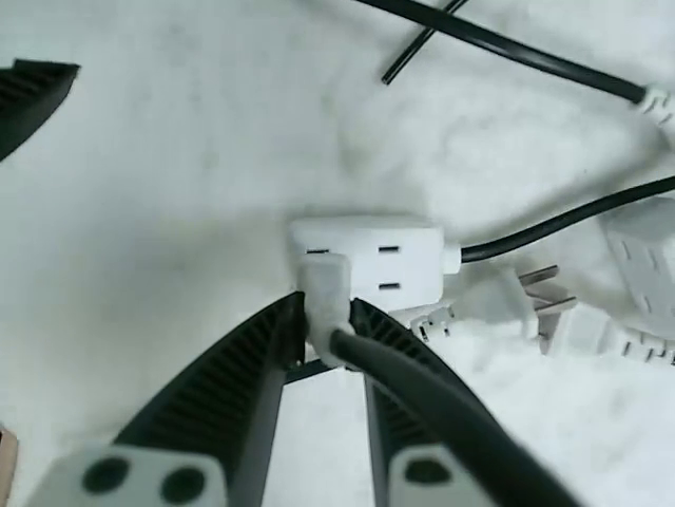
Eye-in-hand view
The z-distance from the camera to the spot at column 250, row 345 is 11.1 centimetres.
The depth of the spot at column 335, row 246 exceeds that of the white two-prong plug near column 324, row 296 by 2.5 centimetres.
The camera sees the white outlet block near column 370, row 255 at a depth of 15.5 centimetres.
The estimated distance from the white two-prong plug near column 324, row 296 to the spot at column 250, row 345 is 2.6 centimetres.
